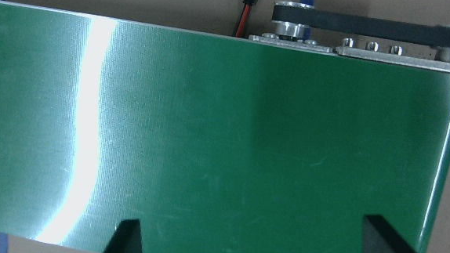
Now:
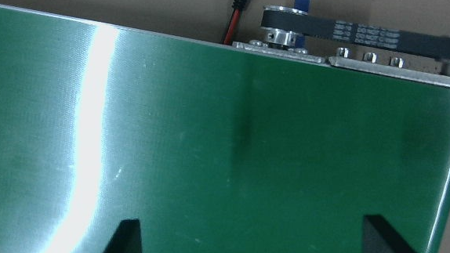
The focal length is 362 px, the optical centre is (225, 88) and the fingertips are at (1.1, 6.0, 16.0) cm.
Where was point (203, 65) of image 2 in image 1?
[219, 56]
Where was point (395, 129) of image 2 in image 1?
[396, 110]
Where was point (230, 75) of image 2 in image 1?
[245, 65]
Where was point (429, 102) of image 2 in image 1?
[425, 85]
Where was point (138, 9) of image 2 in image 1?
[153, 5]
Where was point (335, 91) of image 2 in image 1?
[342, 77]
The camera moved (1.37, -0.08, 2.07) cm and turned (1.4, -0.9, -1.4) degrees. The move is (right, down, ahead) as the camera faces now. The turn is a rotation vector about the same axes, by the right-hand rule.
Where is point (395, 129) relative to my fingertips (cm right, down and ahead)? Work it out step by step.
In image 1: (396, 110)
Lens distortion: small
Corrected for the turn = (396, 110) rotated by (-1.4, 0.9, 1.4) degrees = (403, 123)
Parallax in x = 403 - 395 = 8 px, too small to triangulate
Estimated depth ≈ 18.8 cm
Right of the camera = (x - centre x) · depth / focal length = (395 - 225) · 18.8 / 362 = 8.8 cm
Down from the camera = (y - centre y) · depth / focal length = (129 - 88) · 18.8 / 362 = 2.1 cm
From the fingertips = (right, down, depth) - fingertips = (8.8, 2.1, 18.8) - (1.1, 6.0, 16.0) = (7.7, -3.9, 2.8) cm
If I closed now, would that point be between the fingertips? no
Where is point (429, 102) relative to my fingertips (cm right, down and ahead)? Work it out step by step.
In image 1: (425, 85)
Lens distortion: small
Corrected for the turn = (425, 85) rotated by (-1.4, 0.9, 1.4) degrees = (432, 99)
Parallax in x = 432 - 429 = 3 px, too small to triangulate
Estimated depth ≈ 18.4 cm
Right of the camera = (x - centre x) · depth / focal length = (429 - 225) · 18.4 / 362 = 10.4 cm
Down from the camera = (y - centre y) · depth / focal length = (102 - 88) · 18.4 / 362 = 0.7 cm
From the fingertips = (right, down, depth) - fingertips = (10.4, 0.7, 18.4) - (1.1, 6.0, 16.0) = (9.3, -5.3, 2.4) cm
If I closed now, would that point be between the fingertips? no
